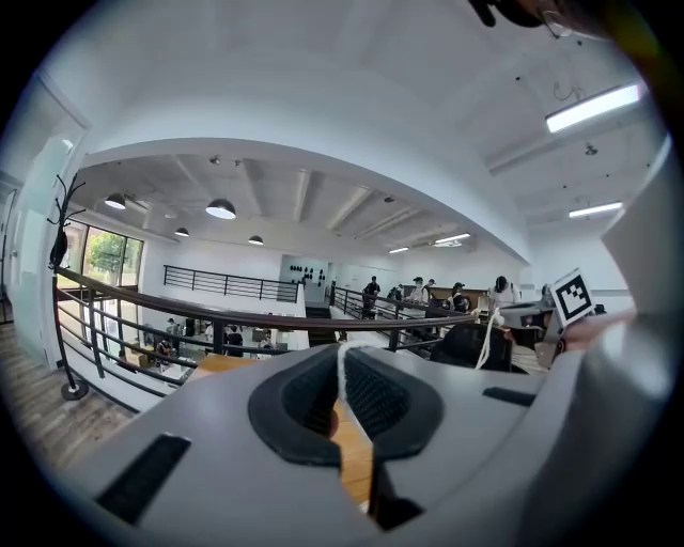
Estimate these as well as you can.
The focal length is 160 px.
Depth estimate for the spot at <285, 175>, please.
(A) 0.81 metres
(B) 1.69 metres
(C) 7.40 metres
(D) 3.53 metres
(D)
Estimate the distance between the camera and the spot at <426, 219>.
(A) 4.62 metres
(B) 18.53 metres
(C) 9.25 metres
(A)
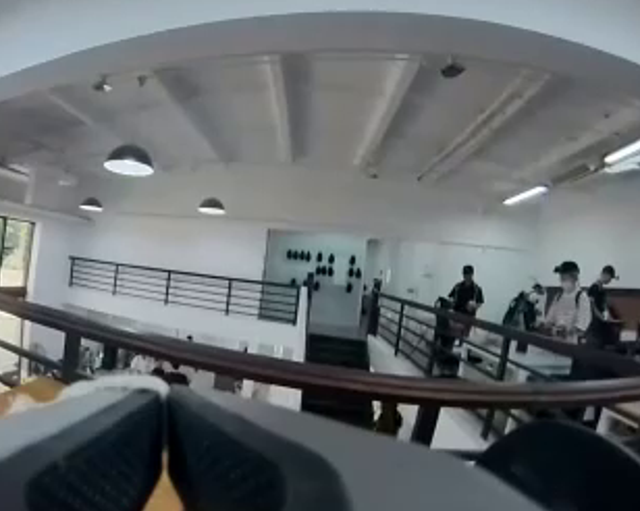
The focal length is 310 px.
Depth estimate for the spot at <90, 73>, please.
(A) 1.05 metres
(B) 0.70 metres
(A)
Estimate the distance between the camera and the spot at <21, 104>.
(A) 1.33 metres
(B) 2.82 metres
(C) 0.63 metres
(B)
